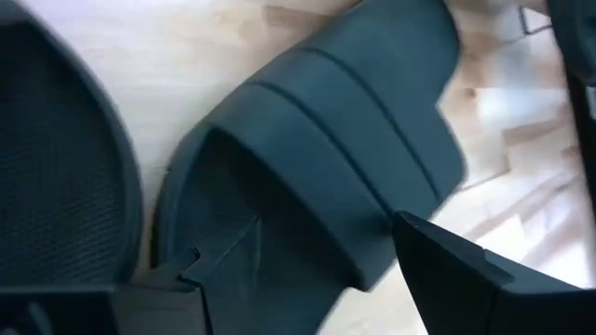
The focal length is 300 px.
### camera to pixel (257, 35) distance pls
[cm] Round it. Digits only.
16

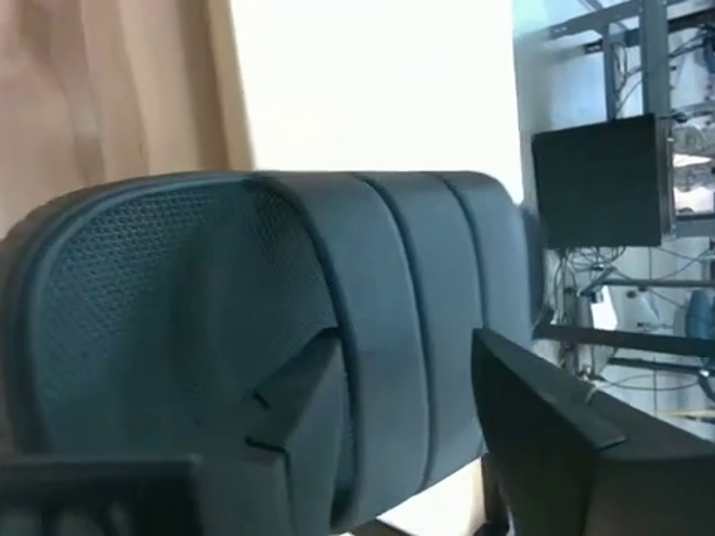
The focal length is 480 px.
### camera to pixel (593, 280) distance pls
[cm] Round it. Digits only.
290

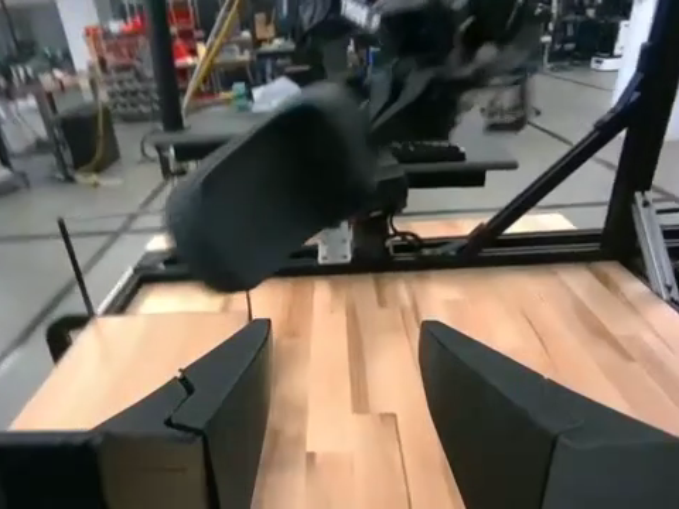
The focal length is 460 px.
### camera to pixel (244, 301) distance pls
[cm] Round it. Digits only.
65

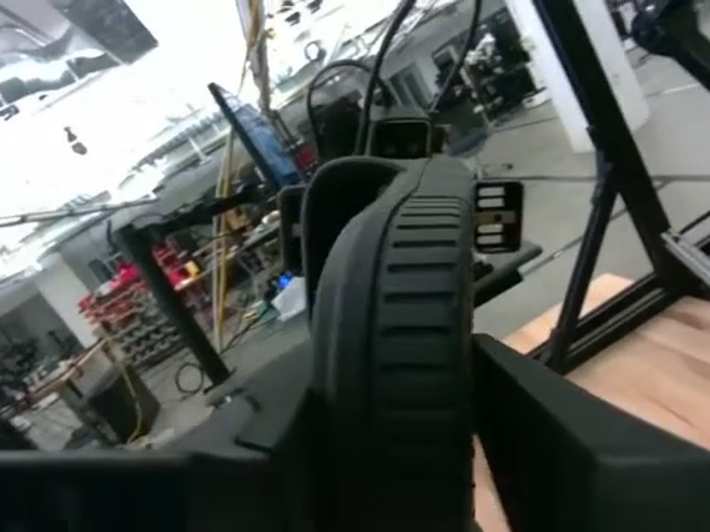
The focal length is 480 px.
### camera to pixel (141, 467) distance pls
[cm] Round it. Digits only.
3

